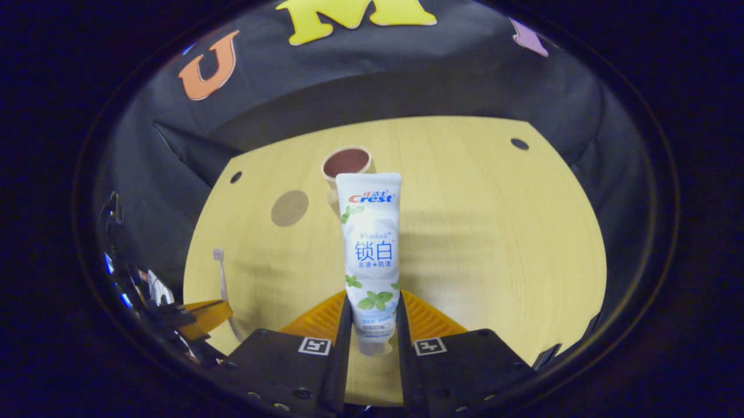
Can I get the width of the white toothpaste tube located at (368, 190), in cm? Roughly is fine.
3 centimeters
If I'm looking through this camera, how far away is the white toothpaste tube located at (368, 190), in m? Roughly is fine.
0.12 meters
